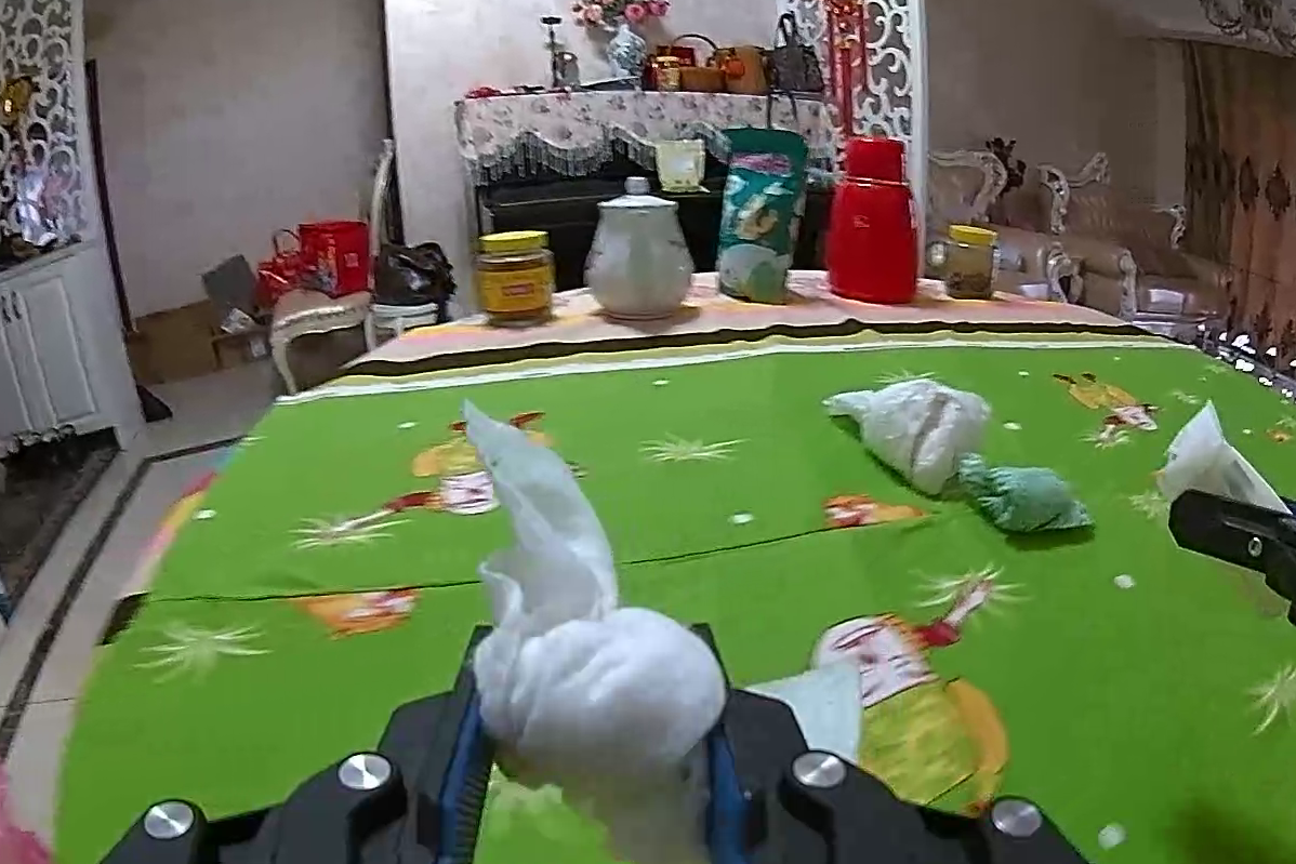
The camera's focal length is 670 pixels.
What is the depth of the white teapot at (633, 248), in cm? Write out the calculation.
Physical size ≈ 11.7 cm
Endpoints: (592, 243), (690, 257)
Size in pixels = sqrt((690 - 592)^2 + (257 - 243)^2) = 99 px
Distance = focal length * physical size / size in pixels = 670 * 11.7 / 99 = 79.2 cm
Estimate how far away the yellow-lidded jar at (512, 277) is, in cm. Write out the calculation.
Physical size ≈ 9.6 cm
Endpoints: (475, 277), (554, 277)
Size in pixels = 554 - 475 = 79 px
Distance = focal length * physical size / size in pixels = 670 * 9.6 / 79 = 81.4 cm
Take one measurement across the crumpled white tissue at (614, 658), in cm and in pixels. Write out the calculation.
Physical size ≈ 3.6 cm
Endpoints: (473, 664), (714, 654)
Size in pixels = sqrt((714 - 473)^2 + (664 - 654)^2) = 241 px
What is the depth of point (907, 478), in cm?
40.7
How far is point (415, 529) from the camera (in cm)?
38.9
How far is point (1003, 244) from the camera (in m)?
2.721
